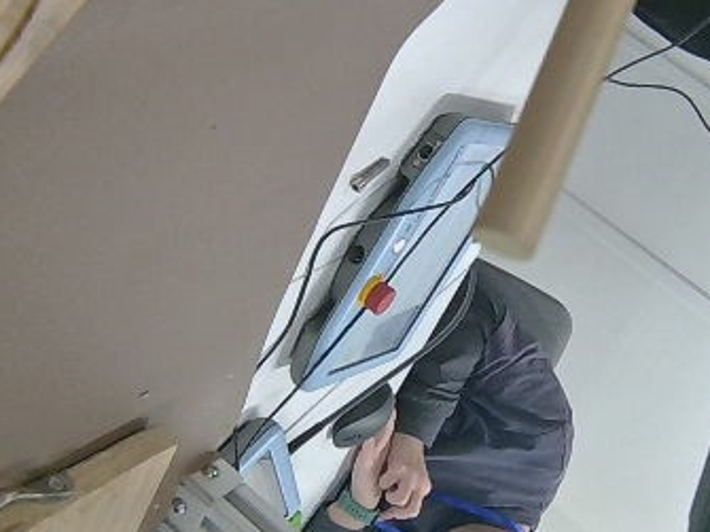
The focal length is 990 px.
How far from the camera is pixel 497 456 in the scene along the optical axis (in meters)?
1.47

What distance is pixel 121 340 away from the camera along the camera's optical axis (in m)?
0.41

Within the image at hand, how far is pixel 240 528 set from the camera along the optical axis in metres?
0.55

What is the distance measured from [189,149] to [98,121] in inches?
2.13

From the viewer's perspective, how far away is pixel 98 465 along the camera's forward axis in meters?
0.45

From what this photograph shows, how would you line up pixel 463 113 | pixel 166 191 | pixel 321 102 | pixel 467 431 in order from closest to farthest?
pixel 166 191 < pixel 321 102 < pixel 463 113 < pixel 467 431

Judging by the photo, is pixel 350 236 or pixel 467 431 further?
pixel 467 431

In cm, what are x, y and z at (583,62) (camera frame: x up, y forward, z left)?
(2.8, 13.4, -3.1)

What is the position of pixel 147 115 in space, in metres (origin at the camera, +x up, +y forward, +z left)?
(0.048, 0.328, 0.066)

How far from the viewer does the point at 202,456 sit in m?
0.57

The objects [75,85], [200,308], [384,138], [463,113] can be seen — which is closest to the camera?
[75,85]

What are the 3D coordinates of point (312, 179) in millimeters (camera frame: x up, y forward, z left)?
(39, 457, 19)

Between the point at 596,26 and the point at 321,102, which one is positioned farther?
the point at 321,102

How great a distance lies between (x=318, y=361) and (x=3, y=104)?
63.7cm

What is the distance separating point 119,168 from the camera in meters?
0.33

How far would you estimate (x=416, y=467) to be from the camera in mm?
1407

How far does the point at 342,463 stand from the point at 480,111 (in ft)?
2.12

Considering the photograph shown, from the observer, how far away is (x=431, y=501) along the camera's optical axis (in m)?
1.53

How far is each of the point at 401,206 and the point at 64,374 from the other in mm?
469

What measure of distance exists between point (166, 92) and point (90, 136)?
0.098ft

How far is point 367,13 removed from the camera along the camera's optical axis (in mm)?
397

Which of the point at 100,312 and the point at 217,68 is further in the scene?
the point at 100,312

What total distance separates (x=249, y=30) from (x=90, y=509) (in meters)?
0.23
